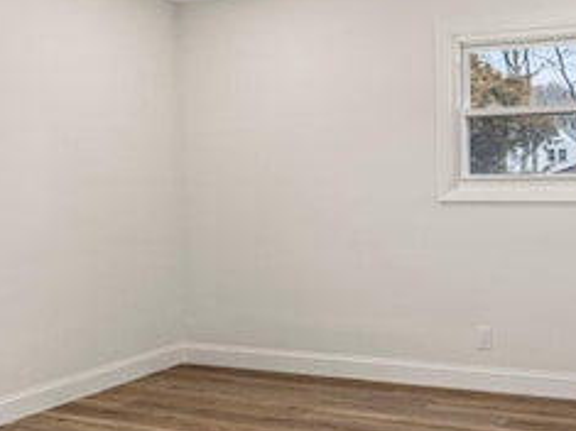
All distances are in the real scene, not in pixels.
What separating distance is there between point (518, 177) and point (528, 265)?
52cm

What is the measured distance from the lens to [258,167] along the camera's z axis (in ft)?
16.7

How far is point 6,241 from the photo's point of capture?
4251mm

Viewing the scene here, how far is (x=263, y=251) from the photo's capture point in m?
5.11

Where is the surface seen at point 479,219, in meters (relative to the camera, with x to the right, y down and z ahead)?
(1.12, 0.02, 4.30)

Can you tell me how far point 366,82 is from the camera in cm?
464

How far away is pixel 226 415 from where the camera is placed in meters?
4.21

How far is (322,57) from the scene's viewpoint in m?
4.80

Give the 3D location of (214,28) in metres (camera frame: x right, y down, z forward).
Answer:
(-0.47, -1.27, 5.21)

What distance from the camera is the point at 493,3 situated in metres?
4.20

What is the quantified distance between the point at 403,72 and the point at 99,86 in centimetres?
183

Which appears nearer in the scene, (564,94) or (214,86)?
(564,94)

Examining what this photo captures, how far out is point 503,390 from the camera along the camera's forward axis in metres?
4.28

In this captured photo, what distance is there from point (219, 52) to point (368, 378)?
236 cm

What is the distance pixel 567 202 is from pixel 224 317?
2.46m

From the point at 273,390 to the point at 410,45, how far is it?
2.23 meters

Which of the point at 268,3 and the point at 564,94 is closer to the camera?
the point at 564,94

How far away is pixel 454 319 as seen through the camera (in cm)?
442

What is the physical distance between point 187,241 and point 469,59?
2.32m

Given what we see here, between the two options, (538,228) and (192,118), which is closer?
(538,228)

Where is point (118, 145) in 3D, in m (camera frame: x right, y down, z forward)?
(-1.01, -0.44, 4.92)
